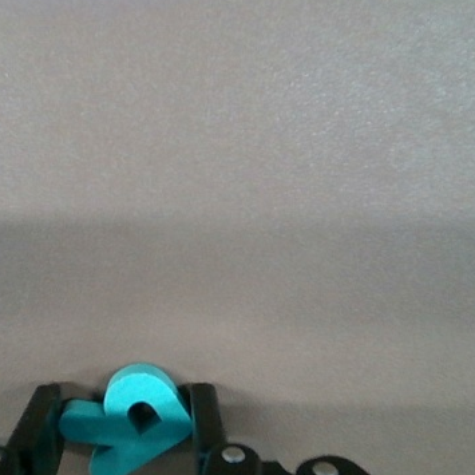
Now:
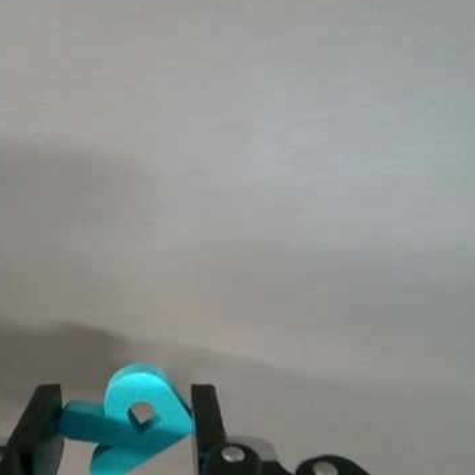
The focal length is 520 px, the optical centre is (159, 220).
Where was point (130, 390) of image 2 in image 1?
moved
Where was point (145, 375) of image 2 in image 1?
moved
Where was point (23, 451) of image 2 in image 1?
on the gripper
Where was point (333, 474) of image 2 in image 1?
on the gripper
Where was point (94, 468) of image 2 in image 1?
moved
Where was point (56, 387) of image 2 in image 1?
on the gripper
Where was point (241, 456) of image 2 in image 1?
on the gripper
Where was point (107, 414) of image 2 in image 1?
moved
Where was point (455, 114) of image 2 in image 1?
out of view
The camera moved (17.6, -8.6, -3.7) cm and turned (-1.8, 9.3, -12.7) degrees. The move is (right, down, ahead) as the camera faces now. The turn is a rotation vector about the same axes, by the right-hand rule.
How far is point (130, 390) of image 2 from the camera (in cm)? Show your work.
Match in image 1: it moved, so can't triangulate
Depth ≈ 14.5 cm
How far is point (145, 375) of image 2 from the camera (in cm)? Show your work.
Match in image 1: it moved, so can't triangulate
Depth ≈ 14.4 cm
